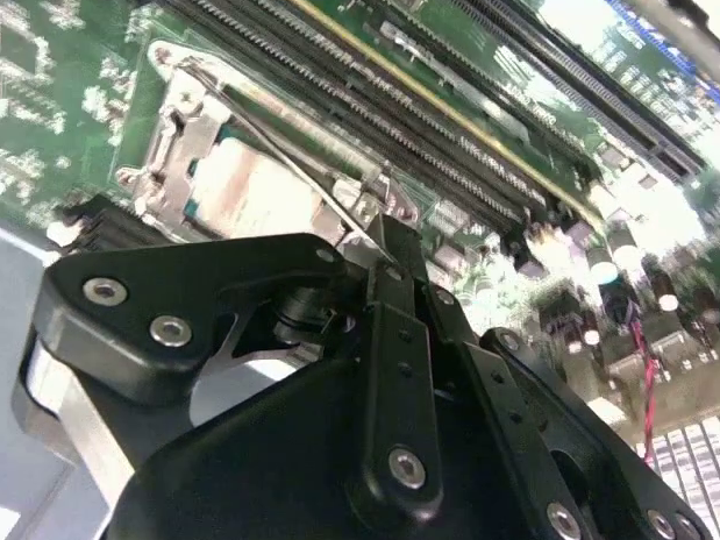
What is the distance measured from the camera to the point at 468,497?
0.073 meters

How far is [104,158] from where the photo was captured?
177mm

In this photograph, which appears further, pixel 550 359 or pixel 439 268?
pixel 550 359

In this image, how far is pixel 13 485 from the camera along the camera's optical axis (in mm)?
161

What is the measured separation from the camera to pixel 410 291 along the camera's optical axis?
0.392 ft

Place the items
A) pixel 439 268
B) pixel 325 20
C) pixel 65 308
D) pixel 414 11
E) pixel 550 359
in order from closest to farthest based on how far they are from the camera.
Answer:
pixel 65 308, pixel 325 20, pixel 414 11, pixel 439 268, pixel 550 359

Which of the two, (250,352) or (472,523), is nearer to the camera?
(472,523)

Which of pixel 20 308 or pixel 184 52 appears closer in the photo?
pixel 184 52

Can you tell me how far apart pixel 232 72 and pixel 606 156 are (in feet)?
0.388

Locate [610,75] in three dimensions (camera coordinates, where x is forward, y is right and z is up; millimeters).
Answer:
(124, 69, 53)

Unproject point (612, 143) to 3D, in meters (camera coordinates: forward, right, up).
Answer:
(0.136, 0.076, 0.038)

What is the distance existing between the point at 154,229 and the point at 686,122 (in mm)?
194

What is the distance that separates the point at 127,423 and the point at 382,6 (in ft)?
0.374

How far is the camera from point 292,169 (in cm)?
15.5

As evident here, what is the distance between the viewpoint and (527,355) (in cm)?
11.9

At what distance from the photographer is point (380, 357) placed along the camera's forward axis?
3.31 inches

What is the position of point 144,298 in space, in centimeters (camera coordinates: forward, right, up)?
(7.6, -3.6, -0.5)

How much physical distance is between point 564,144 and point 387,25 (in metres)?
0.064

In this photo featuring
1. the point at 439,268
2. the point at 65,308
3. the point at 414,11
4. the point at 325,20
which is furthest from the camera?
the point at 439,268

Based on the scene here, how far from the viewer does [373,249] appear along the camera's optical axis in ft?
0.462

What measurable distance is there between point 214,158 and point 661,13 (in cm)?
13.5

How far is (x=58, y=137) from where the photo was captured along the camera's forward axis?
0.174 meters

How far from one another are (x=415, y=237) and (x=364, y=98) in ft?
0.154
